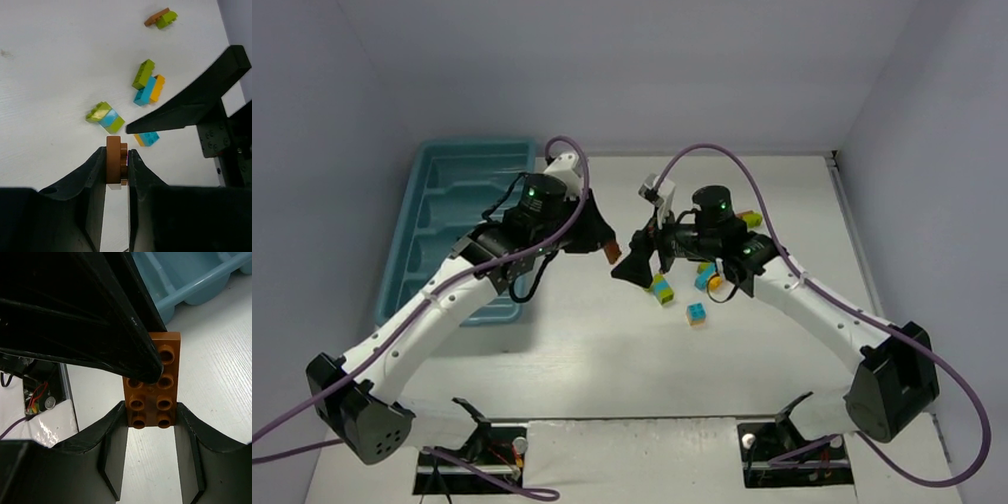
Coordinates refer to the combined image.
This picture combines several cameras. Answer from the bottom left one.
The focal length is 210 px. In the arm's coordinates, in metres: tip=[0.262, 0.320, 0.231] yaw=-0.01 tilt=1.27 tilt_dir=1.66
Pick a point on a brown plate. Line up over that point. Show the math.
Brown plate: at (165, 354)
Going straight down, the gripper lands at: (151, 406)
Offset right in the image ≈ 0.023 m
Offset up in the image ≈ 0.015 m
Image right, in the arm's axes = (cos(yaw), sin(yaw)) = (cos(-0.01), sin(-0.01)) = (1.000, -0.010)
Image up, in the arm's axes = (-sin(yaw), cos(yaw)) = (0.010, 1.000)
Move = offset right · image right + offset up · image up = 0.023 · (1.000, -0.010) + 0.015 · (0.010, 1.000) = (0.023, 0.015) m
Target = tip + move = (0.262, 0.320) + (0.023, 0.015) = (0.285, 0.335) m
Distance to move = √(0.023² + 0.015²) = 0.027 m
Already lined up (within 0.02 m)? 0.027 ≥ 0.02, so no
